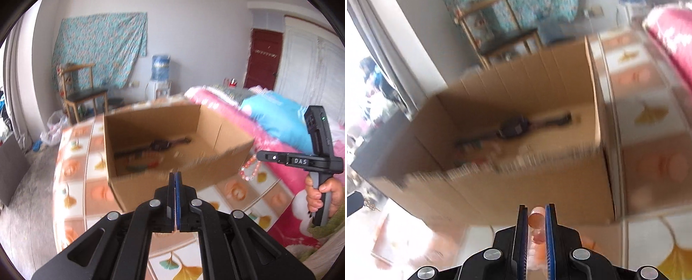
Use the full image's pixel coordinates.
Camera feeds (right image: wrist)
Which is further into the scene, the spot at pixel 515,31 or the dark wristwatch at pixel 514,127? spot at pixel 515,31
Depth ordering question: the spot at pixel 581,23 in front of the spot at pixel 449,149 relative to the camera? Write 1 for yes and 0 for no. 0
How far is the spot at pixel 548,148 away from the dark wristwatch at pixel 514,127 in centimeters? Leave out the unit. 7.5
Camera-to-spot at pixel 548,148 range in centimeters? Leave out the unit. 30.8
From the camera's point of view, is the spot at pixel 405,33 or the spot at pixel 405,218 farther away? spot at pixel 405,33
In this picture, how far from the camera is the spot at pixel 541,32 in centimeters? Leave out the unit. 158.7
